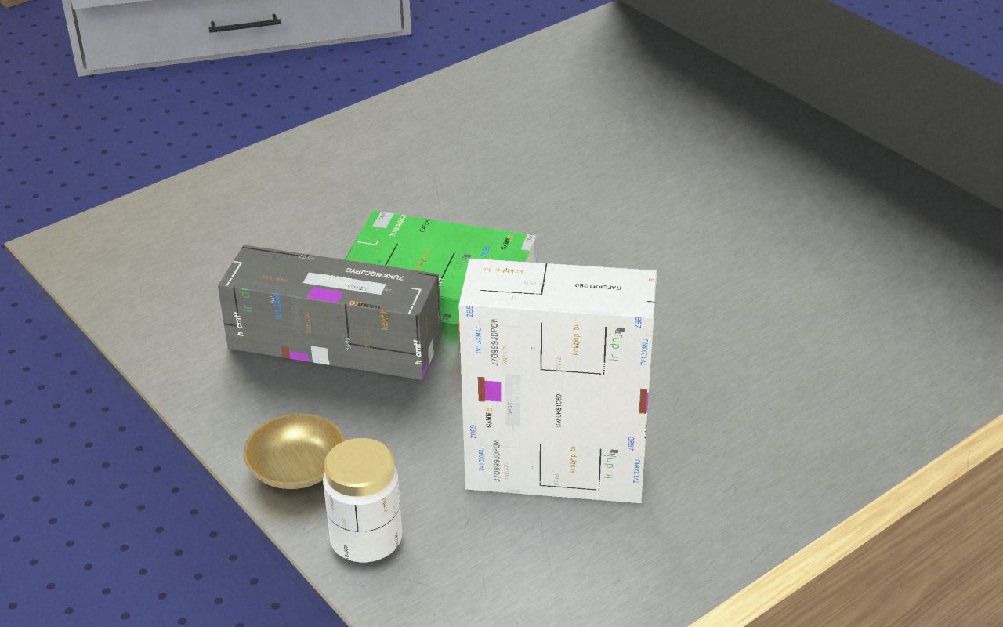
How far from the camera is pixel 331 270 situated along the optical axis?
1484 millimetres

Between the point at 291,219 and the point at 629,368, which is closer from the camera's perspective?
the point at 629,368

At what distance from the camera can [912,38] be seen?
10.806ft

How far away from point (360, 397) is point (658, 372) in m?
0.289

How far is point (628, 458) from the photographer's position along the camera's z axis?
131.6 cm

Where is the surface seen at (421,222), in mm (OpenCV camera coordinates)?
(-85, -96, 1627)

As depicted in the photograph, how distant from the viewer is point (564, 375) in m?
1.265

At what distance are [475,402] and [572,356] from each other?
3.97 inches

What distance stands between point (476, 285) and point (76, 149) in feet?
6.370

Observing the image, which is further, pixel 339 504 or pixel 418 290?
pixel 418 290

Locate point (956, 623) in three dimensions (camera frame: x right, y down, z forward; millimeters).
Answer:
(326, 222, 1095)

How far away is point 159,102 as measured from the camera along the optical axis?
10.242ft

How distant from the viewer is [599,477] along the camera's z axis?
1.335 metres

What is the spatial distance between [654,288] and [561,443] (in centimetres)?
16.7

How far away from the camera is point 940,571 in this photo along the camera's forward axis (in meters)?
1.024

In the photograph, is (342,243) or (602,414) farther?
(342,243)

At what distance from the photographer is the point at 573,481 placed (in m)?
1.342
